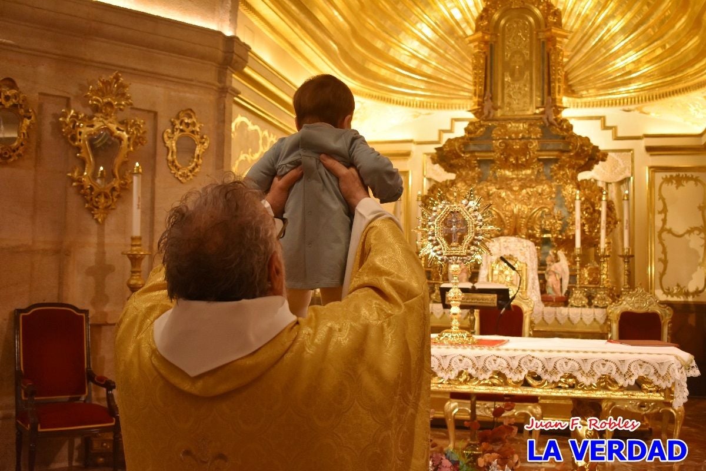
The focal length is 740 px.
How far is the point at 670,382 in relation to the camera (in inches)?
154

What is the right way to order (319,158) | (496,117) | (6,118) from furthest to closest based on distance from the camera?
(496,117), (6,118), (319,158)

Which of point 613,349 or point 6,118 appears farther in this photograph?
point 6,118

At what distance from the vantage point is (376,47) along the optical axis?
1032 cm

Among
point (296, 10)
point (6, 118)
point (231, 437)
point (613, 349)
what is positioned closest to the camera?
point (231, 437)

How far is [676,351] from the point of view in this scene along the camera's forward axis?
409cm

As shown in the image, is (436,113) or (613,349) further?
(436,113)

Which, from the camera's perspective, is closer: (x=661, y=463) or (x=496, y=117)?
(x=661, y=463)

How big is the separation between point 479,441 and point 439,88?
8631 mm

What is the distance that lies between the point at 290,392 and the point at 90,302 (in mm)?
4275

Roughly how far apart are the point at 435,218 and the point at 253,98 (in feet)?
10.7

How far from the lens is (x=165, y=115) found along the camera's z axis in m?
5.75

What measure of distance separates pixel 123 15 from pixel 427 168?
6.24 metres

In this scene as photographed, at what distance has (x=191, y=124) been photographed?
19.4ft

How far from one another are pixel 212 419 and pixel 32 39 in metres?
4.35

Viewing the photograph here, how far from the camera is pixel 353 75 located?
10305 mm

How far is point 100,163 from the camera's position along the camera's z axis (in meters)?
5.34

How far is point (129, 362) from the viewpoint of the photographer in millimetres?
1524

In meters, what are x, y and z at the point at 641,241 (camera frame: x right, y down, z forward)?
(3.96, 0.08, 10.19)

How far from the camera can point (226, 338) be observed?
1.39 m

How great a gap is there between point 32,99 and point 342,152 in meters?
3.79

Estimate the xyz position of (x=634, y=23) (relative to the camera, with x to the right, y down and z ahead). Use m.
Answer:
(3.83, -2.89, 10.09)

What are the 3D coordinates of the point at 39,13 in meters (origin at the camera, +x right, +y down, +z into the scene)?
(-2.09, -1.49, 4.96)
